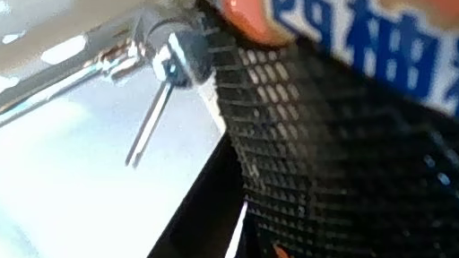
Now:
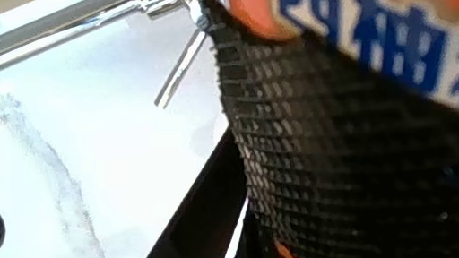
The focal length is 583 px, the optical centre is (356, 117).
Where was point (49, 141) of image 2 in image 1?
[17, 223]
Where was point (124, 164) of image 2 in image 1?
[97, 238]
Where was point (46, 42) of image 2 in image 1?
[7, 114]
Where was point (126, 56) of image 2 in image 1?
[91, 126]
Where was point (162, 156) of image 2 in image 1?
[137, 225]
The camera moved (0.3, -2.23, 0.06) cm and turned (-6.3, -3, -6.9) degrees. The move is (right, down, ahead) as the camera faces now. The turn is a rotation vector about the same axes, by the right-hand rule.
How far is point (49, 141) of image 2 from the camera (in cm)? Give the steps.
Same point in image 1: (17, 223)
Lens distortion: small
Corrected for the turn = (17, 223) rotated by (6.3, 3, 6.9) degrees = (54, 118)
Shift in y = 118 − 141 = -23 px
Pixels from centre = 118 − 117 = 1 px
Depth = (focal length × move down − pixels from centre × move ahead) ÷ shift = (583 × (-2.23) − 1 × 0.06) ÷ (-23) = (-1300.09 − 0.06) ÷ (-23) = -1300.15 ÷ (-23) = 56.5 cm
